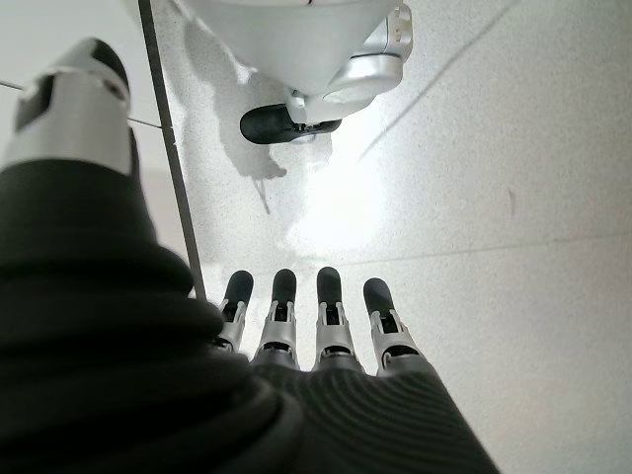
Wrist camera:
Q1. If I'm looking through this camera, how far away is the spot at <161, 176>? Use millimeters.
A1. About 471 mm from the camera.

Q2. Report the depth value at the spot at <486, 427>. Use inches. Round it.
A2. Roughly 27 in from the viewpoint.

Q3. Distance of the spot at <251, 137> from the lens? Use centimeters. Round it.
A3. About 54 cm from the camera.

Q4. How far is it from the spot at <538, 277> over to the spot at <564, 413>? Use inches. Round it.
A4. ~13 in

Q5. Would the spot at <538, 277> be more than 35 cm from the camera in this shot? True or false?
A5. true

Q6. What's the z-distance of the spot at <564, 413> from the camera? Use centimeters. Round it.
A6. Roughly 69 cm from the viewpoint.

